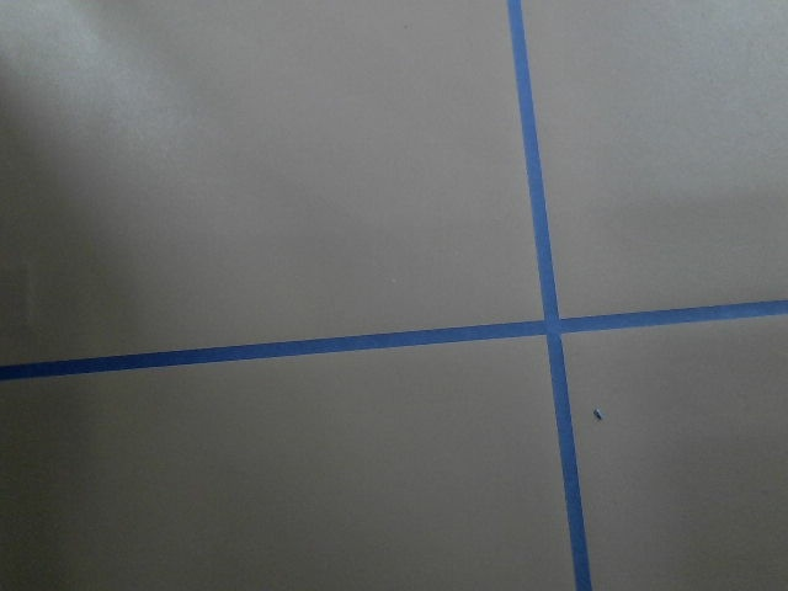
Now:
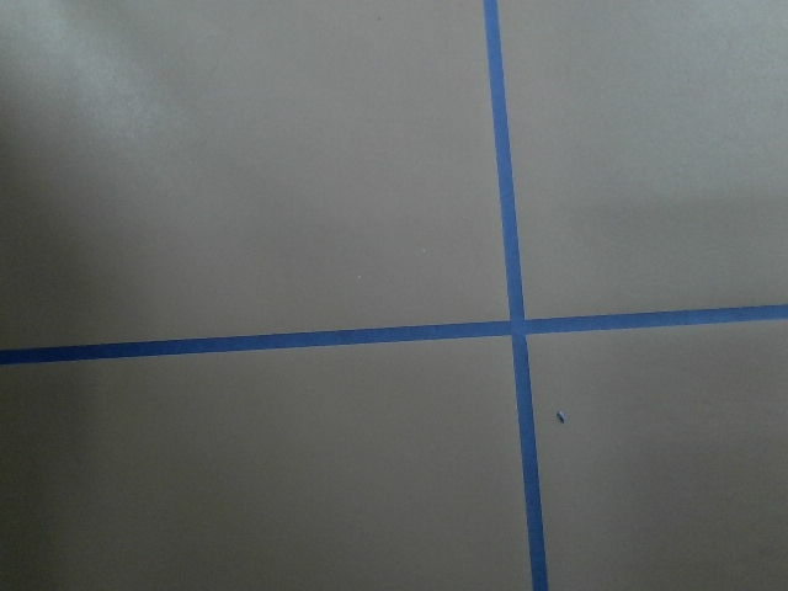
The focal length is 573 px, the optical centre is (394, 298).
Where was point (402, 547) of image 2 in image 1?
[444, 547]
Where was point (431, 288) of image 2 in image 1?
[465, 290]
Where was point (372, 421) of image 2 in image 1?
[411, 422]
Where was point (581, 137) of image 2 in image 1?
[608, 138]
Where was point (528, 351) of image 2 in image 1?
[564, 350]
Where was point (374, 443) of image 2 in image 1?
[414, 444]
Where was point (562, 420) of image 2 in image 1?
[599, 417]
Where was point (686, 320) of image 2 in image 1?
[718, 316]
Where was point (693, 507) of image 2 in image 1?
[732, 501]
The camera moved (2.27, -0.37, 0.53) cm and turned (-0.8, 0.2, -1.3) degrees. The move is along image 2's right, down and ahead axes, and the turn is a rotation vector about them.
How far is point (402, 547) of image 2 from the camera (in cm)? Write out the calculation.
Match in image 1: (444, 547)
Lens distortion: small
Without the rotation = (444, 547) rotated by (0.8, -0.2, 1.3) degrees = (436, 539)
Parallax in x = 436 − 402 = 34 px
Pixels from centre = 436 − 394 = 42 px
Depth = (focal length × move right − pixels from centre × move ahead) ÷ parallax = (573 × 2.27 − 42 × 0.53) ÷ 34 = (1300.71 − 22.26) ÷ 34 = 1278.45 ÷ 34 = 37.6 cm
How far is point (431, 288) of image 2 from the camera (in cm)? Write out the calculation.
Match in image 1: (465, 290)
Lens distortion: small
Without the rotation = (465, 290) rotated by (0.8, -0.2, 1.3) degrees = (463, 284)
Parallax in x = 463 − 431 = 32 px
Pixels from centre = 463 − 394 = 69 px
Depth = (focal length × move right − pixels from centre × move ahead) ÷ parallax = (573 × 2.27 − 69 × 0.53) ÷ 32 = (1300.71 − 36.57) ÷ 32 = 1264.14 ÷ 32 = 39.5 cm
